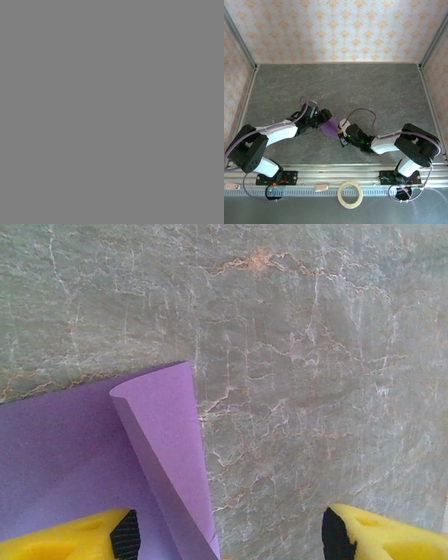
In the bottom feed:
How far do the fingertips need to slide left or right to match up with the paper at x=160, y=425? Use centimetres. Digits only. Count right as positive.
-2.9
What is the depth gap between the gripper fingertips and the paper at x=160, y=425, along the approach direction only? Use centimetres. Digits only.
5.7
